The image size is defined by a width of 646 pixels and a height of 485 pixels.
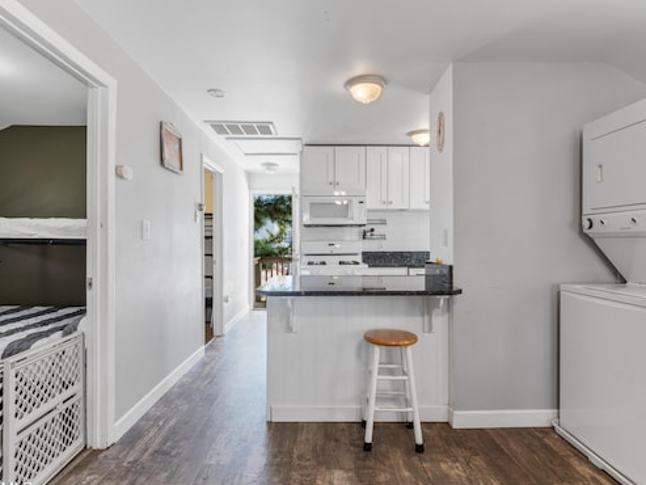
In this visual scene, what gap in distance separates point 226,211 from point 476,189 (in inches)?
128

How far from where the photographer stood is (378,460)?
2159mm

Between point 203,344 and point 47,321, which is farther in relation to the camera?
point 203,344

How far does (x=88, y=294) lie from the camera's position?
220 cm

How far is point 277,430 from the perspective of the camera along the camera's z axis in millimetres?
2498

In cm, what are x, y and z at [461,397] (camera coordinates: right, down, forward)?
(88, 98, 254)

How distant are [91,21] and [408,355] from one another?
249 cm

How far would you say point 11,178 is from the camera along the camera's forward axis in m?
3.26

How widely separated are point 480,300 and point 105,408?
2.31 meters

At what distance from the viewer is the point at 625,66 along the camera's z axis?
247 cm

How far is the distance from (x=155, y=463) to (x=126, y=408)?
0.50 metres

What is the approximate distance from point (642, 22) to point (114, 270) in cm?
315

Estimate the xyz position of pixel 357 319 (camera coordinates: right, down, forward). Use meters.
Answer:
(0.22, 0.50, 2.64)

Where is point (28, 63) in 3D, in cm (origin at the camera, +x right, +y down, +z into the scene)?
(-174, -106, 232)

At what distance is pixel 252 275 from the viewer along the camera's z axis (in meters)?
6.65

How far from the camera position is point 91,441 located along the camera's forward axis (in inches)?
88.1

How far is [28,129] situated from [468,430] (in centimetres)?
406

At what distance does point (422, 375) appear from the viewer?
104 inches

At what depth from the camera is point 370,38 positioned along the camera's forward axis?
2.19 m

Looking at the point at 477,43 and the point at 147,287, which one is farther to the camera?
the point at 147,287

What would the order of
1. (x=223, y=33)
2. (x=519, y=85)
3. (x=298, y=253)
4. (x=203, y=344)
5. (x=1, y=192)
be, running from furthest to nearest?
(x=298, y=253) > (x=203, y=344) > (x=1, y=192) > (x=519, y=85) > (x=223, y=33)

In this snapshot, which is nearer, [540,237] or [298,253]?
[540,237]

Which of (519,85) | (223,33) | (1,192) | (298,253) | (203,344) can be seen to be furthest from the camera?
(298,253)
